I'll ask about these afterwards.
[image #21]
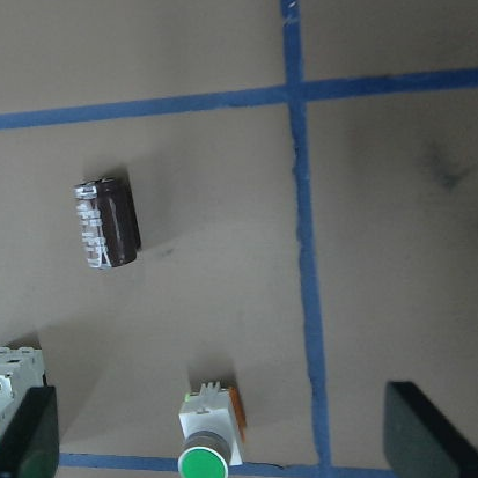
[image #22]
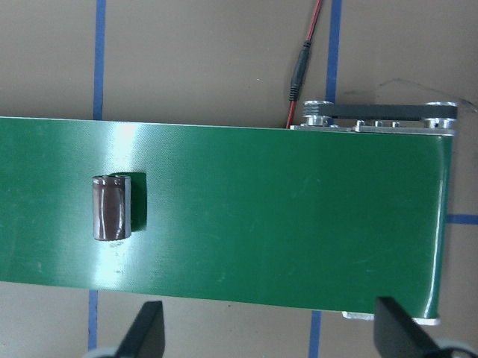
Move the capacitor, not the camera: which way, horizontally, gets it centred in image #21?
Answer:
right
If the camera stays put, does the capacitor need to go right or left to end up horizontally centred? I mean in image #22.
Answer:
right
